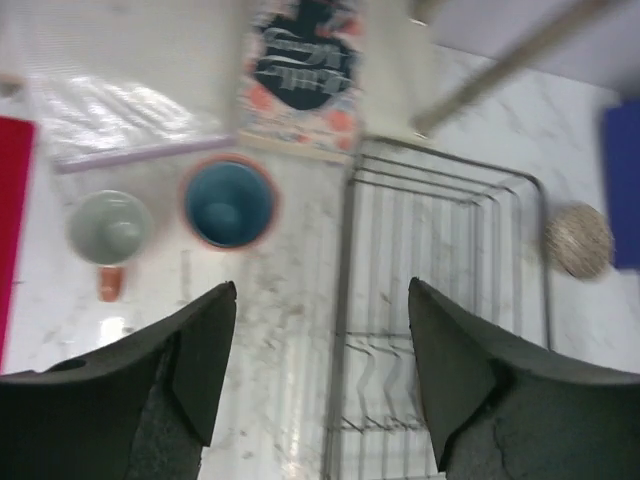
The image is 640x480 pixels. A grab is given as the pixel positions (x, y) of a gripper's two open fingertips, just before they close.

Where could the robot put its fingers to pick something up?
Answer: [[75, 266], [149, 200]]

